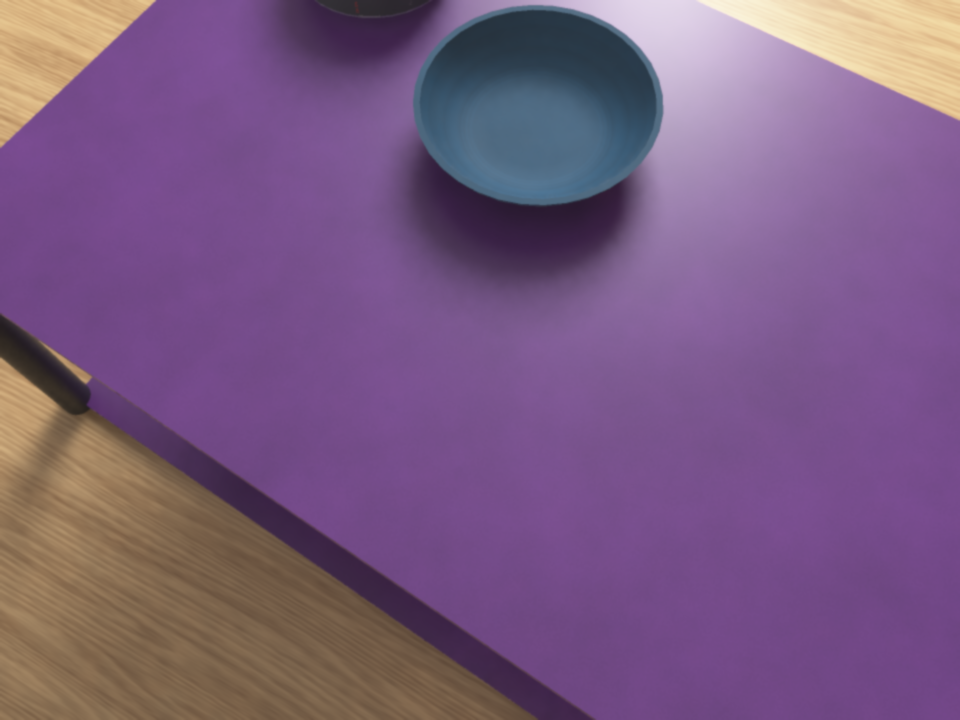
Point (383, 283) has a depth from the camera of 38.8 cm.
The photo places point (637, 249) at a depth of 39.3 cm.
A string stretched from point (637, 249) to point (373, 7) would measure 17.6 cm.
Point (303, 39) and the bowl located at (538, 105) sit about 12.2 cm from each other.
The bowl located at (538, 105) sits 42.0 cm from the camera.
